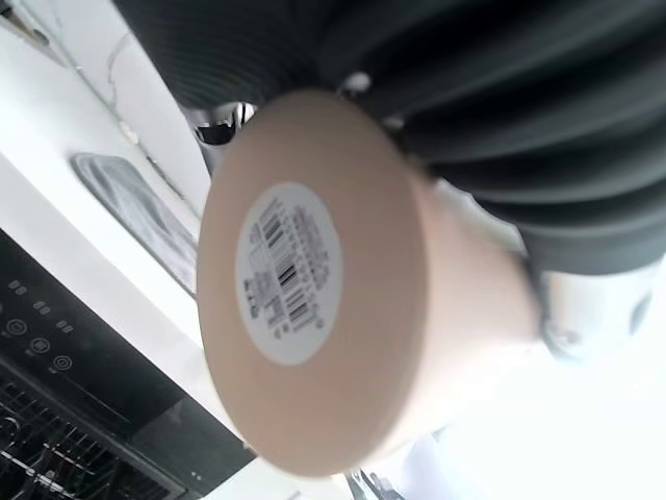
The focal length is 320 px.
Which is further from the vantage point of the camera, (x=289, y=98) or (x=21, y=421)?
(x=21, y=421)

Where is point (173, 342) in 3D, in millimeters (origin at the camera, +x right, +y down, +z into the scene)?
(-157, 71, 309)

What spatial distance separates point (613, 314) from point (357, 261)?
0.06 metres

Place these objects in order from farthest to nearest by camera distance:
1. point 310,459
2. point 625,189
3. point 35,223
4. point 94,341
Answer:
point 94,341, point 35,223, point 310,459, point 625,189

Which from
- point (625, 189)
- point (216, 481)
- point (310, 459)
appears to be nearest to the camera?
point (625, 189)

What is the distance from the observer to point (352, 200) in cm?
6.1

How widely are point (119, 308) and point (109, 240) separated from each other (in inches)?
2.70

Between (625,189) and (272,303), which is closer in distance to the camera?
(625,189)

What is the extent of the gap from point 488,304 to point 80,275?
31.8cm

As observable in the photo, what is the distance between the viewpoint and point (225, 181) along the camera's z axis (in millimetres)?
89

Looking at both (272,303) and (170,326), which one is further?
(170,326)

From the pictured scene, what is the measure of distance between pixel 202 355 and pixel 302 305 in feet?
0.95

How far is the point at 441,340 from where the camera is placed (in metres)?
0.06

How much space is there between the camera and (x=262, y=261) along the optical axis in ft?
0.26

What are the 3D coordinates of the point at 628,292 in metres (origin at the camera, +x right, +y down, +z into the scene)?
(0.061, 0.005, 0.067)

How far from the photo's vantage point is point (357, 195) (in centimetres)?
6.0

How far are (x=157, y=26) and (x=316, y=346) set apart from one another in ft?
0.24

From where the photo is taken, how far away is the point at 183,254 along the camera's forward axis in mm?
469

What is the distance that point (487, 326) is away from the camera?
6.9cm

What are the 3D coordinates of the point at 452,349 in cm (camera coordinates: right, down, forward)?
(2.1, 1.5, 6.0)

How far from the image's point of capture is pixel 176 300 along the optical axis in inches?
13.73

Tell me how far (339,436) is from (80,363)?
14.84 inches

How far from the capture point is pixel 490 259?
0.223ft
